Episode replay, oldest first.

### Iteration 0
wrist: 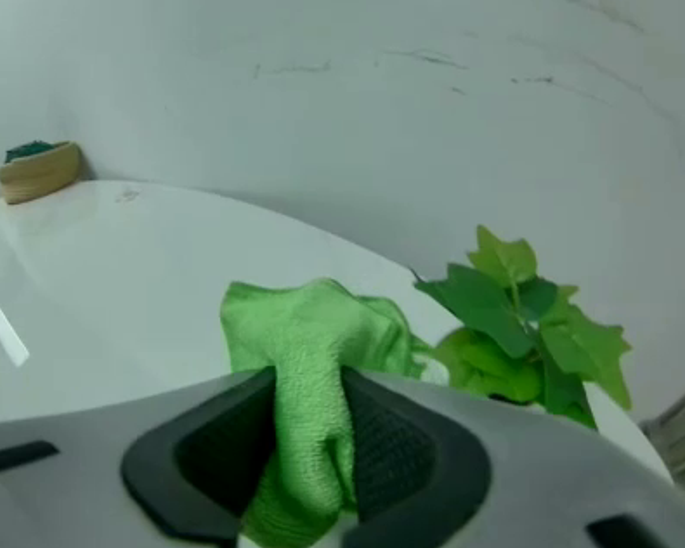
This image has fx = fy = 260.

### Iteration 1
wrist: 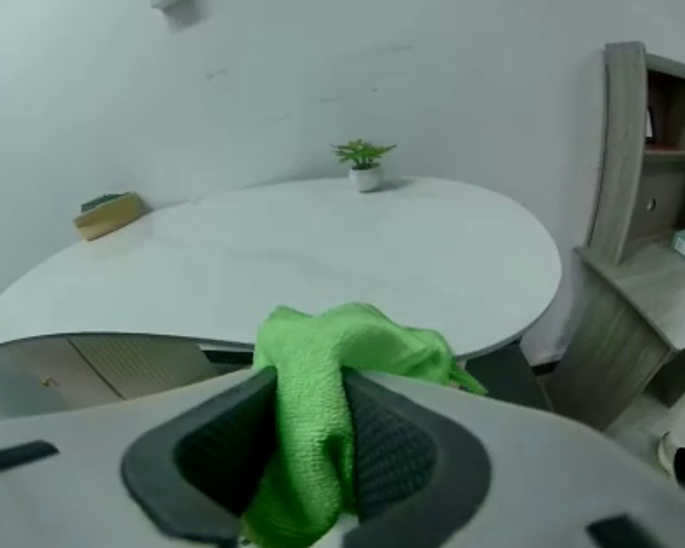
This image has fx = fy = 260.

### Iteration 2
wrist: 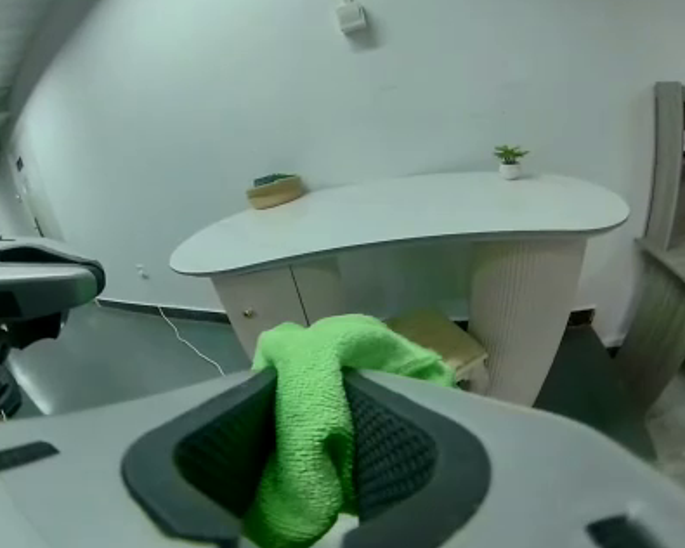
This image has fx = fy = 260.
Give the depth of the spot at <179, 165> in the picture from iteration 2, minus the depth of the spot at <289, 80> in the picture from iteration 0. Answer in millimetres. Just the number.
858
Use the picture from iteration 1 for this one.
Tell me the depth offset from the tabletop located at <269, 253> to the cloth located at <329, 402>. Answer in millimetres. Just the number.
-236
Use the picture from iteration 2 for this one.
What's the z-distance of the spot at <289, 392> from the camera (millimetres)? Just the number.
93
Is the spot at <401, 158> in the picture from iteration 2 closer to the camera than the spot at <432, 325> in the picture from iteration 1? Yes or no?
no
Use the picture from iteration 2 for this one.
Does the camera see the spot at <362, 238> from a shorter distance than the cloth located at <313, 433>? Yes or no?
no
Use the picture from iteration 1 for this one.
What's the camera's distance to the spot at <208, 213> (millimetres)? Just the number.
532
